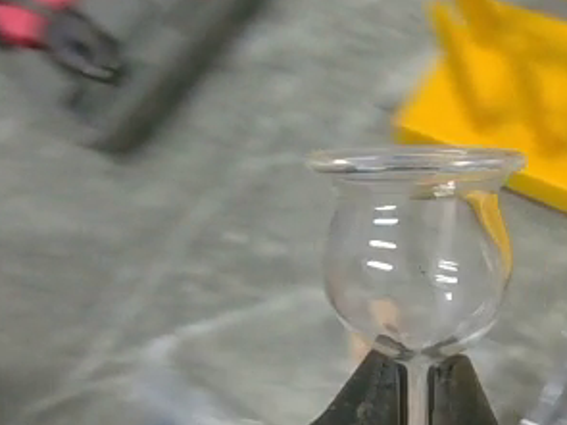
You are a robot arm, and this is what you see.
The 3D distance between the spot at (x=139, y=54) and the spot at (x=341, y=37) comes to 105 millimeters.
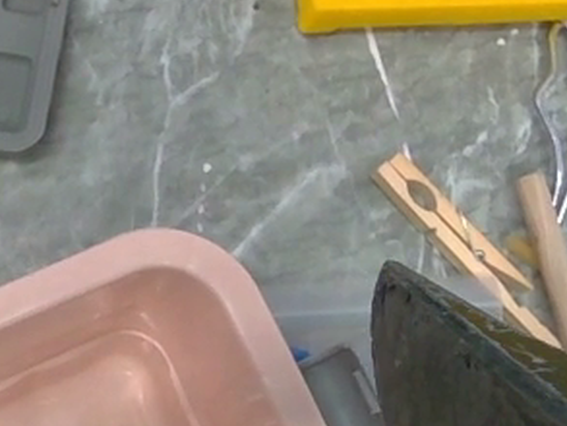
The 3D distance between the spot at (x=8, y=24) and the spot at (x=295, y=138) comes to 148 millimeters.
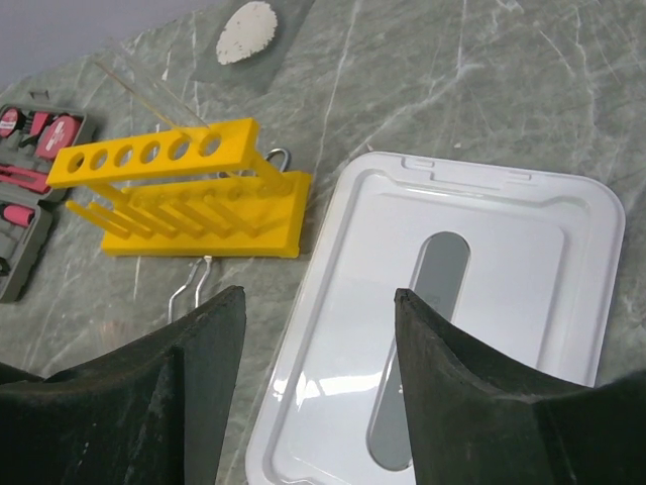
The 3D distance between the spot at (x=210, y=189) and the spot at (x=240, y=64) comes to 164 millimeters.
